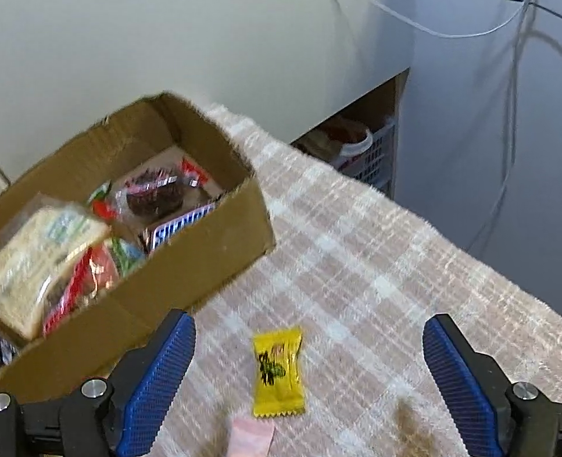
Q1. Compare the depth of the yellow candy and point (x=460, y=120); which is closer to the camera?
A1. The yellow candy

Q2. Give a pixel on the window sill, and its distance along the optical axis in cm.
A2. I don't see the window sill anywhere in the frame.

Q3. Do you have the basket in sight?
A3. Yes

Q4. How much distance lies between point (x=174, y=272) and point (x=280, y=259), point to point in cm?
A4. 7.2 cm

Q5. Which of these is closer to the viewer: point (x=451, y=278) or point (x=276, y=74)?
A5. Point (x=451, y=278)

